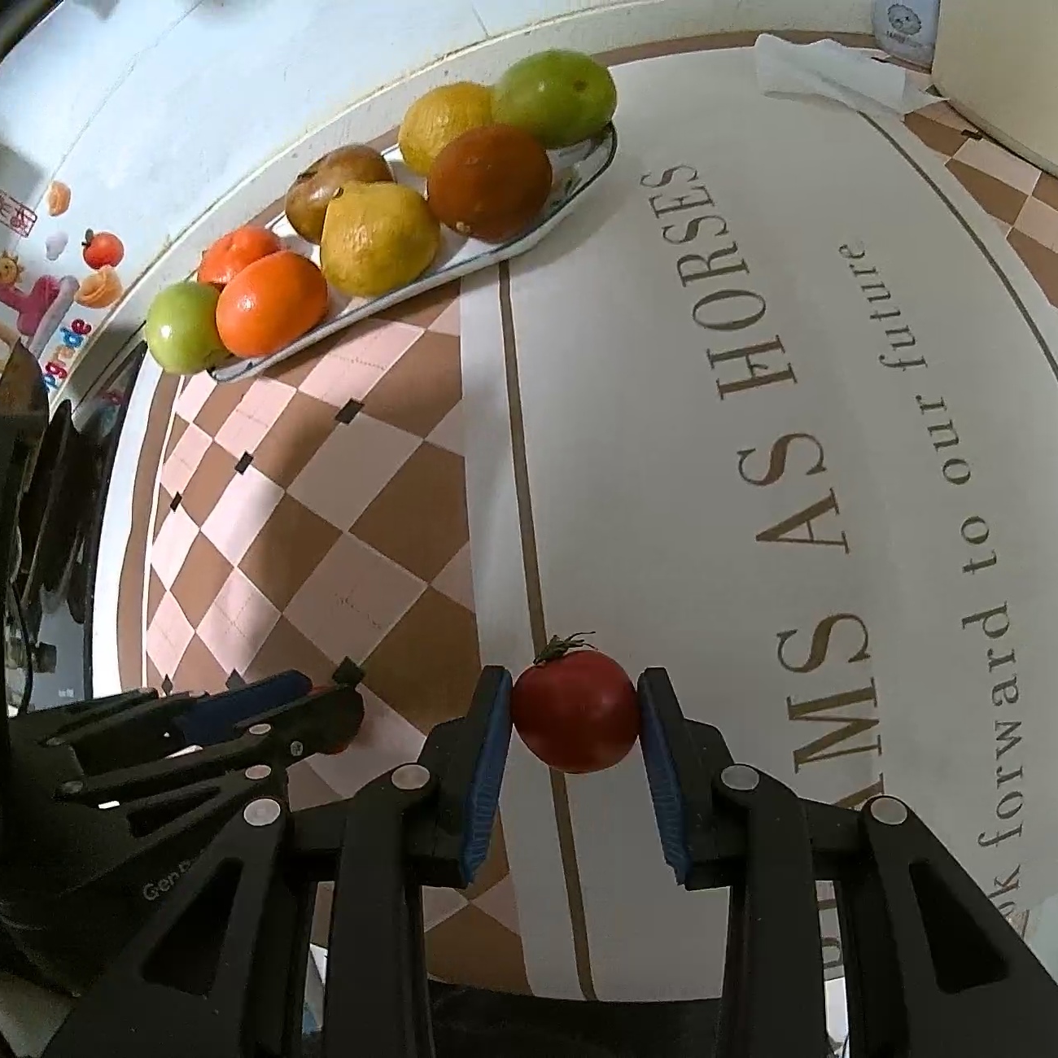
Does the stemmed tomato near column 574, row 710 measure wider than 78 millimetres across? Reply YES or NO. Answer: NO
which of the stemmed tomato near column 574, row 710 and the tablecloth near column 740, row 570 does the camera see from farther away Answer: Ranking the stemmed tomato near column 574, row 710 and the tablecloth near column 740, row 570 by depth, the farther comes out as the tablecloth.
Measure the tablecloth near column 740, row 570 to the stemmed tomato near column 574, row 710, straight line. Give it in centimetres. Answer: The stemmed tomato near column 574, row 710 lies at a distance from the tablecloth near column 740, row 570 of about 7.1 centimetres.
